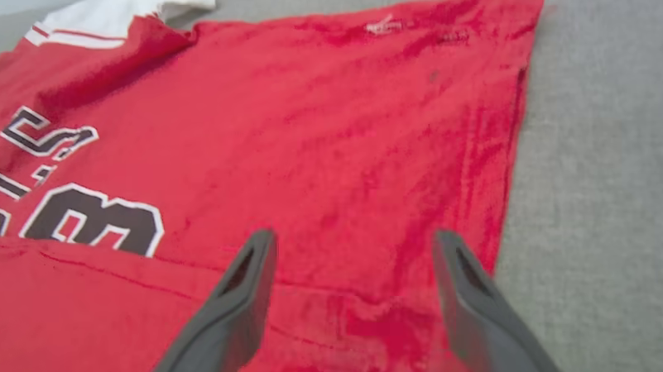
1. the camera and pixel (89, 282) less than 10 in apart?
yes
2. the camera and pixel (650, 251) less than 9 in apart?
yes
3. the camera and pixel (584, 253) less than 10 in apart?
yes
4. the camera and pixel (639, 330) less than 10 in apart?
yes
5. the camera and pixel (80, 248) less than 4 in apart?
no
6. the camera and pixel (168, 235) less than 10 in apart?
yes
